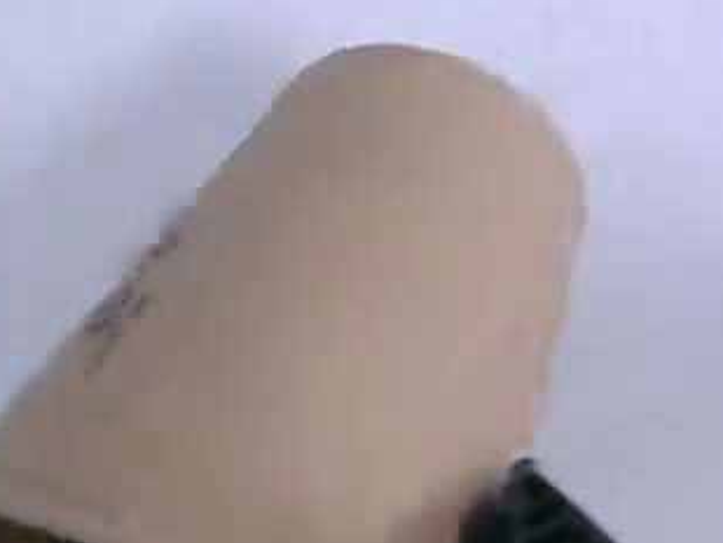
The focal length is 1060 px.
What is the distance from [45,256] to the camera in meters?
0.174

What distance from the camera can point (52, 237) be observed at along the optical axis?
17.4cm

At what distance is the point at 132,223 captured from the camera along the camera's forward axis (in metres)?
0.175

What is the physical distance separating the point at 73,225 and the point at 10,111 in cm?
2.2

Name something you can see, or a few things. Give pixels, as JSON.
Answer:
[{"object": "brown paper cup", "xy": [319, 366]}]

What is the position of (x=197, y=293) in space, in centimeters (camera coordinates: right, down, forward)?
(-1.9, 0.3, 11.9)

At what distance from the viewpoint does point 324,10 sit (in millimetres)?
177

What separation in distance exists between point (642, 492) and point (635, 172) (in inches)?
2.10

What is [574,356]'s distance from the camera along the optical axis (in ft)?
0.598

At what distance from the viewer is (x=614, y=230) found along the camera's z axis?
0.598ft

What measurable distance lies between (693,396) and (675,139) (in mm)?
43

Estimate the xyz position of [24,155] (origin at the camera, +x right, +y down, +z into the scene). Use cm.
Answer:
(-5.6, -1.9, 17.3)

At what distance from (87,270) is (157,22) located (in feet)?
0.140

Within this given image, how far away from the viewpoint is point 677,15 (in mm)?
182

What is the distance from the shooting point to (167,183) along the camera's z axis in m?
0.175
